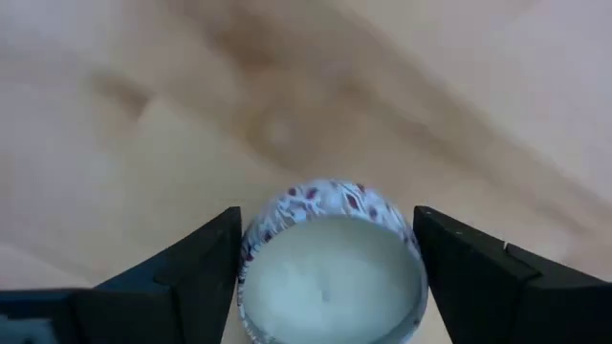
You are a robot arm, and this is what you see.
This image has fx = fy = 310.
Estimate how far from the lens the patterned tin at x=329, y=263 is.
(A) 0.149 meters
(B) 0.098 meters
(B)
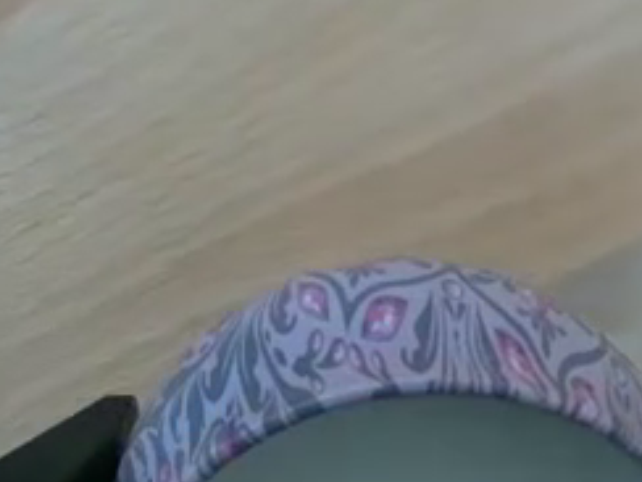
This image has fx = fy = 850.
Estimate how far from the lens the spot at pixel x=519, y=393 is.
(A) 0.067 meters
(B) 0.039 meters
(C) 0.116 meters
(A)
